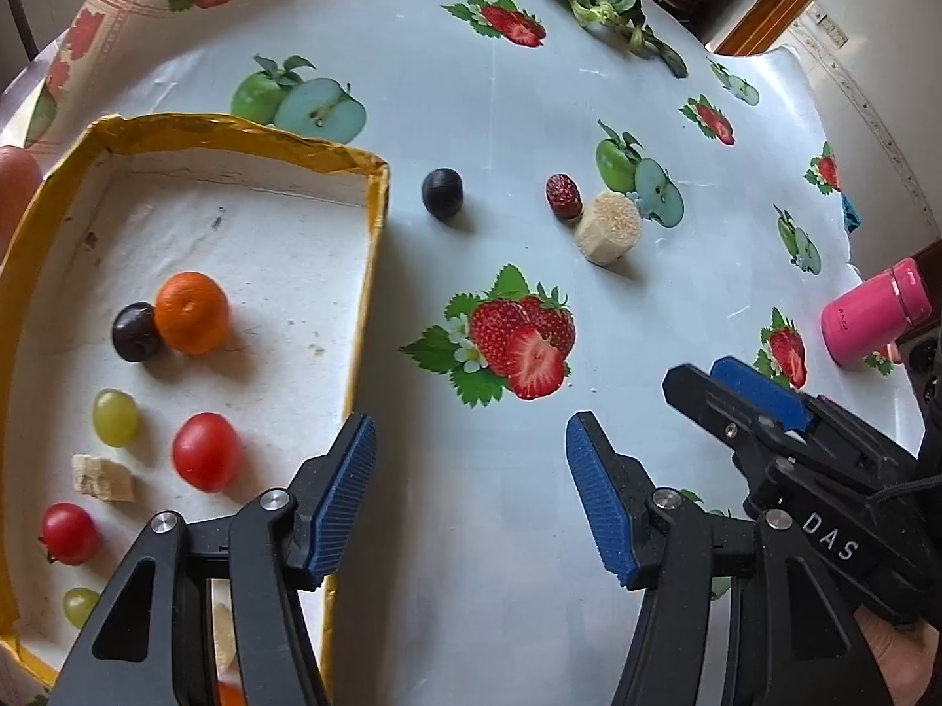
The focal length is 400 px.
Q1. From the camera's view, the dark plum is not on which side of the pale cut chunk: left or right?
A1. right

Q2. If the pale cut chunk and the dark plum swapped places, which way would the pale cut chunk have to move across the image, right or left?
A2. left

